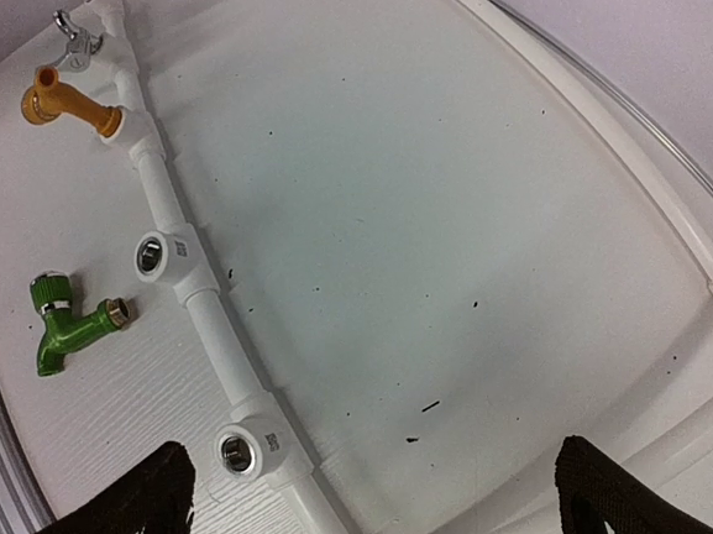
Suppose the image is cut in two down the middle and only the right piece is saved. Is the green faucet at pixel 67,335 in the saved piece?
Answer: no
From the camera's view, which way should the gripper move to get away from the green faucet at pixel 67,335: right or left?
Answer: right
